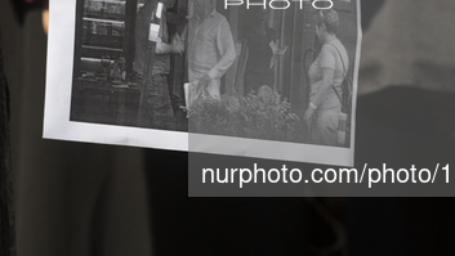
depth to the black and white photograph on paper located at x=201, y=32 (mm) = 622
